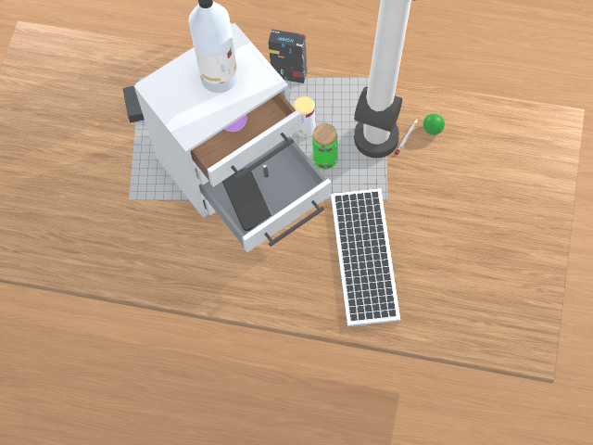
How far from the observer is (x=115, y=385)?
353.7 centimetres

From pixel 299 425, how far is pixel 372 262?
2.829ft

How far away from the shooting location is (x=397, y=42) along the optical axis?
8.506 ft

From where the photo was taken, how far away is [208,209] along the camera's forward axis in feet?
9.370

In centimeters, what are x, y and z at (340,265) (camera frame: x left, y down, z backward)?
(-11.0, 10.8, -280.9)

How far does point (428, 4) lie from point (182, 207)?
160.0 centimetres

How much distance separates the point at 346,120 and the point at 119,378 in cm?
116.9

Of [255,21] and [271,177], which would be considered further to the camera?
[255,21]

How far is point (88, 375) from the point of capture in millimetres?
3553

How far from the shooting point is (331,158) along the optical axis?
9.457ft

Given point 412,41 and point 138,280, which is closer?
point 138,280

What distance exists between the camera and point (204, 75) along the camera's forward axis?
101.02 inches

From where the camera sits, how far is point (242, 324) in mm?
2776

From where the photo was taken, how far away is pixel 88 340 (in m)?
3.601

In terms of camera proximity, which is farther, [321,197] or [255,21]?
[255,21]

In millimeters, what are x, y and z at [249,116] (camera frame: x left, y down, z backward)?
(112, -253, -2687)

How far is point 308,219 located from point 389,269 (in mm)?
251
